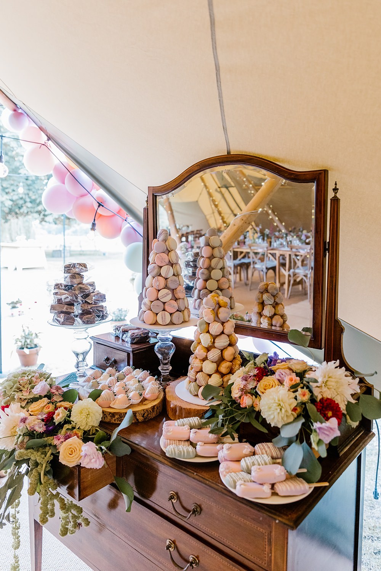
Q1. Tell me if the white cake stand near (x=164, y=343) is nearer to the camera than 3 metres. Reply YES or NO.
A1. YES.

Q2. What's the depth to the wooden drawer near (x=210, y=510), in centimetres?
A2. 135.2

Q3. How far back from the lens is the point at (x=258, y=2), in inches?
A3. 48.4

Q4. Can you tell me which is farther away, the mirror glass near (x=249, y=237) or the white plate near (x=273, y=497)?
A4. mirror glass

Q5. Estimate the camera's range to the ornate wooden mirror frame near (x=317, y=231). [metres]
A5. 1.634

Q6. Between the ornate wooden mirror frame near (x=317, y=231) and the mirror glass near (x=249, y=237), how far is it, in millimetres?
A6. 247

